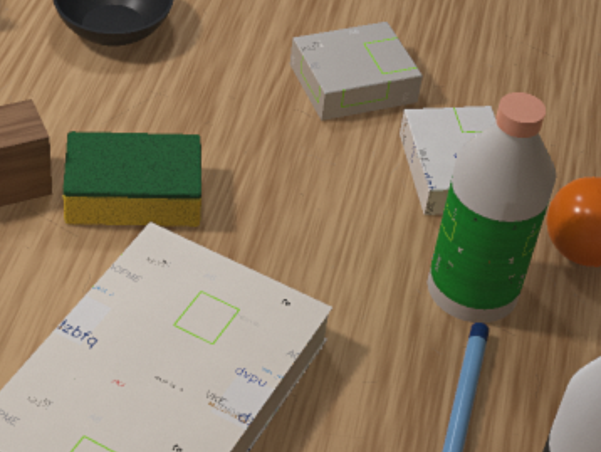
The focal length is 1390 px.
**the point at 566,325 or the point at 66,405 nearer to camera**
the point at 66,405

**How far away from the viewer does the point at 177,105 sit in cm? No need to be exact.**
115 cm

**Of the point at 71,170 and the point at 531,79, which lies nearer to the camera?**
the point at 71,170

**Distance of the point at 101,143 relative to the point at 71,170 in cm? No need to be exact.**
4 cm

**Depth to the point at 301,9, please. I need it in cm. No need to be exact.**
125 cm

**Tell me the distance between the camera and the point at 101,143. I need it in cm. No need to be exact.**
105 cm

